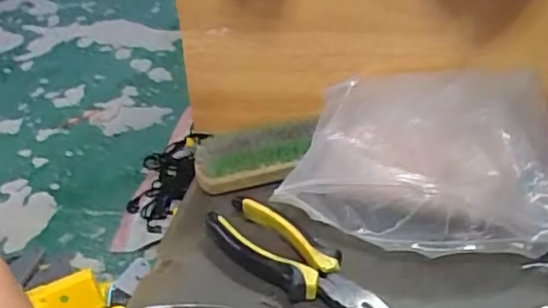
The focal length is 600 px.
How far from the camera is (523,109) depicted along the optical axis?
50.1cm

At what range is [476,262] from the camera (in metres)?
0.430

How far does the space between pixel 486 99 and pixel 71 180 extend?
5.707 ft

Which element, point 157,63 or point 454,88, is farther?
point 157,63

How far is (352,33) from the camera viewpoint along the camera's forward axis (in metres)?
0.526

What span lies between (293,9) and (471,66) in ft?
0.531

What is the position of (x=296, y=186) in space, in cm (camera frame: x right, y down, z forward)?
(1.7, 2.4, 44.5)

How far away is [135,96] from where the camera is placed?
2504 mm

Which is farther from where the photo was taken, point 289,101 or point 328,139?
point 289,101

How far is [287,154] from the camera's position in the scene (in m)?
0.536

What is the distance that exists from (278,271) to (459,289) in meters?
0.125

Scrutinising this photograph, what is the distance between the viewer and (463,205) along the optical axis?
0.423m

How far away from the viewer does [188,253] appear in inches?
18.16

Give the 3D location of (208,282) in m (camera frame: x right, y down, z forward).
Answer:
(-0.046, 0.092, 0.434)

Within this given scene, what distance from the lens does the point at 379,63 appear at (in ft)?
1.765

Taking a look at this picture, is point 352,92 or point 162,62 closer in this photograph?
point 352,92

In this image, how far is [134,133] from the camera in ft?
7.419

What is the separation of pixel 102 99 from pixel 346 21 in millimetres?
2230

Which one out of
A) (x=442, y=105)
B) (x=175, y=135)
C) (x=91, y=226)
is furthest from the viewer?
(x=175, y=135)

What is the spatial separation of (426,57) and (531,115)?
0.328 feet

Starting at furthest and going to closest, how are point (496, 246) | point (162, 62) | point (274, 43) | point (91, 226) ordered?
point (162, 62)
point (91, 226)
point (274, 43)
point (496, 246)

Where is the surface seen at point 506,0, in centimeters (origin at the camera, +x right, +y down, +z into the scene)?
(19.3, -12.7, 49.5)

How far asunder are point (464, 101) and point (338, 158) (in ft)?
0.383
